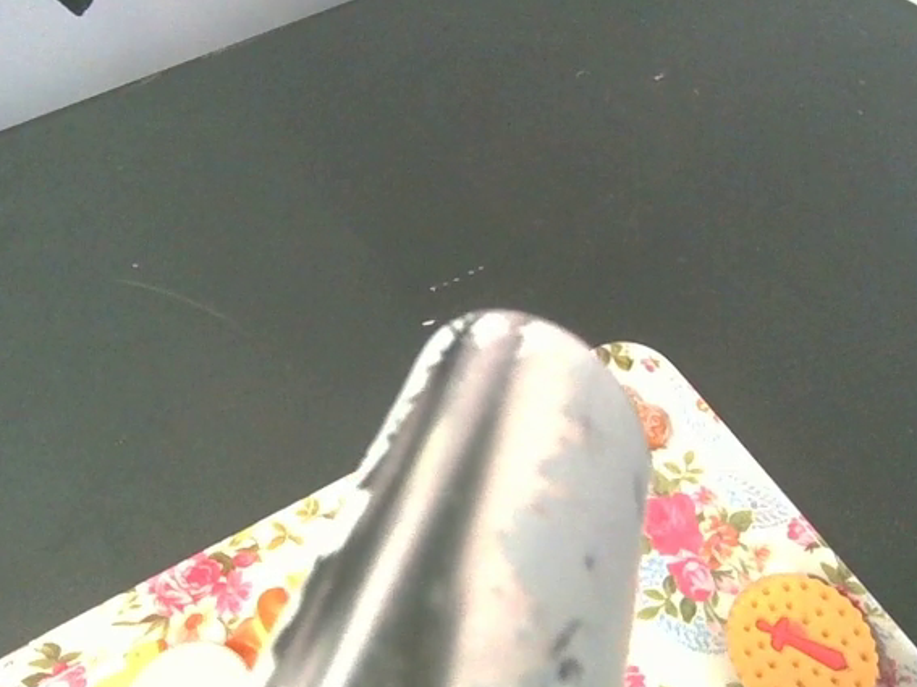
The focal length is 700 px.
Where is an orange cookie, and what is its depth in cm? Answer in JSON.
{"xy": [801, 644], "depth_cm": 23.2}
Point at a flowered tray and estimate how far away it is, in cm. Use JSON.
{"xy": [725, 531], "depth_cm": 26.9}
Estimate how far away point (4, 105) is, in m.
0.481
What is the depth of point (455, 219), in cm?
37.5
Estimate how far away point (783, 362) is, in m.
0.313
